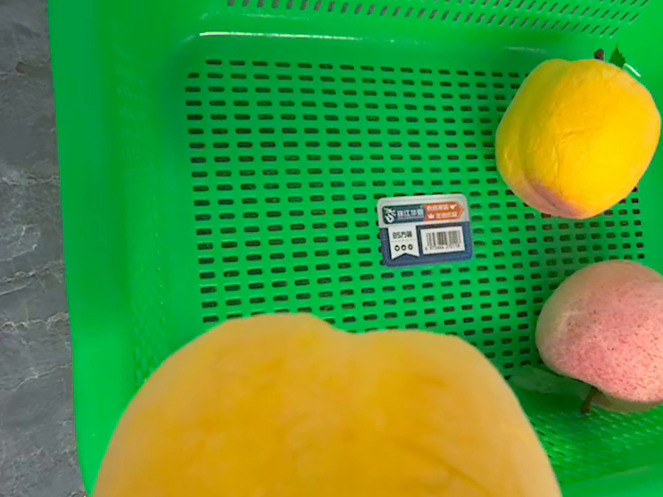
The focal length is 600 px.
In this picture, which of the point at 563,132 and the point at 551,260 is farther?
the point at 551,260

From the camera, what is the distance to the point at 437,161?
33.9cm

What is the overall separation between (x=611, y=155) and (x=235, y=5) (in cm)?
18.9

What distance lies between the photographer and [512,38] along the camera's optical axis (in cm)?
35.5

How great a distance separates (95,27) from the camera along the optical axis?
0.645ft

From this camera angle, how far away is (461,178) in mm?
340

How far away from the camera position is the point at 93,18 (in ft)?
0.64

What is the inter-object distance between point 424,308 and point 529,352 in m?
0.07

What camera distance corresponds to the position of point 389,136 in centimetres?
32.9

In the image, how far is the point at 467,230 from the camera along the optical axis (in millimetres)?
336

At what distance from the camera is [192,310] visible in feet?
0.93

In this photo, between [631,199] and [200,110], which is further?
[631,199]

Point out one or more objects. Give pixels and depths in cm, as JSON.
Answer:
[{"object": "small label", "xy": [423, 229], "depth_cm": 32.7}, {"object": "green basket", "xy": [111, 40], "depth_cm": 20.7}]

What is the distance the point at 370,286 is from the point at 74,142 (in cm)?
16.9

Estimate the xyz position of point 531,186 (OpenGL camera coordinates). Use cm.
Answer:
(10.2, 2.9, -30.8)

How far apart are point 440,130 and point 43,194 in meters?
0.21

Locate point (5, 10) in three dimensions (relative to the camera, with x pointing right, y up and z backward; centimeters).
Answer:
(-14.7, 10.0, -27.8)

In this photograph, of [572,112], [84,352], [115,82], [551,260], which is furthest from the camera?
[551,260]
